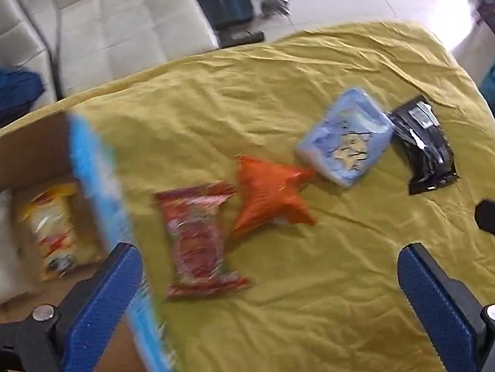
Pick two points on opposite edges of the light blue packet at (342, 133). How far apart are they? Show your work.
Actual size ≈ 7.7 cm
Edges: (323, 116), (376, 162)
Size in the image = sqrt((376 - 323)^2 + (162 - 116)^2) = 70 px
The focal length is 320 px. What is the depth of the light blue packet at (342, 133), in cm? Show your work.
Depth = focal length * actual size / size in the image = 320 * 7.7 / 70 = 35.2 cm
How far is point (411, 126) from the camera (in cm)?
35.4
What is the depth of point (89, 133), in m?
0.24
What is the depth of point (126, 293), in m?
0.10
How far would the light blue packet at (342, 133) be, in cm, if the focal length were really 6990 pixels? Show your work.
Depth = focal length * actual size / size in the image = 6990 * 7.7 / 70 = 768.9 cm
